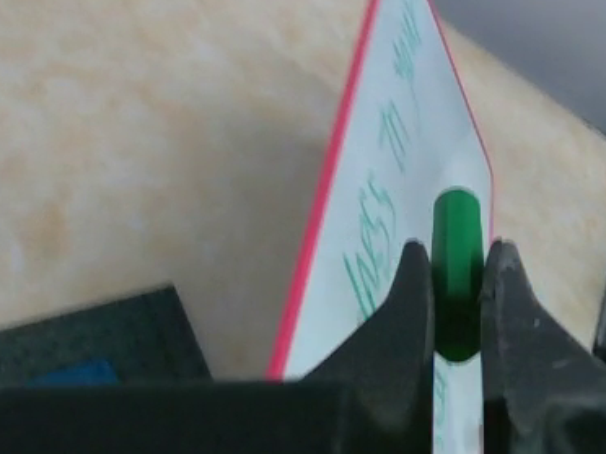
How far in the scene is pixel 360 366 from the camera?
84mm

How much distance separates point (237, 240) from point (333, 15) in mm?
336

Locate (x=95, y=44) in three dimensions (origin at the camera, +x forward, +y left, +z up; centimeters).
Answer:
(67.3, 18.1, 16.4)

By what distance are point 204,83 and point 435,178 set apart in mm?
266

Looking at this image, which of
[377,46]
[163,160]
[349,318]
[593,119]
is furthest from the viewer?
[593,119]

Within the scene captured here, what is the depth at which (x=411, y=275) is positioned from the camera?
120mm

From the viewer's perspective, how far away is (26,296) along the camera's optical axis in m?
0.536

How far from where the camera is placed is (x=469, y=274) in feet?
0.397

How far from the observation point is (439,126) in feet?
1.829

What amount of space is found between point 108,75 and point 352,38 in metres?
0.279

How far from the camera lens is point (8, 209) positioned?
22.24 inches

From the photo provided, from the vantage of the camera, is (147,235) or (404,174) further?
(147,235)

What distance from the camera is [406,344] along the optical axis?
0.297 feet

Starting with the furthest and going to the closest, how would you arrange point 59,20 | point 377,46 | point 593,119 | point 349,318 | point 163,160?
point 593,119 → point 59,20 → point 163,160 → point 377,46 → point 349,318

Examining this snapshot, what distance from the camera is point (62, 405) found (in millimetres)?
37

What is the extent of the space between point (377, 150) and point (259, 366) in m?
0.216

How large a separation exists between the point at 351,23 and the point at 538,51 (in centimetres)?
28.4

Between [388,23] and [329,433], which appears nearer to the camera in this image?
[329,433]

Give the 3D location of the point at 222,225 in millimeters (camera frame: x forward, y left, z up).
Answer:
(615, 63, 2)

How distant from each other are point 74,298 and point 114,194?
0.308ft

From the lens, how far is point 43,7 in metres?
0.676

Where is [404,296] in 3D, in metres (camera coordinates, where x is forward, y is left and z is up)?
(0.109, -0.016, -0.011)

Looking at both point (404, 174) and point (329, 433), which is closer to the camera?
point (329, 433)
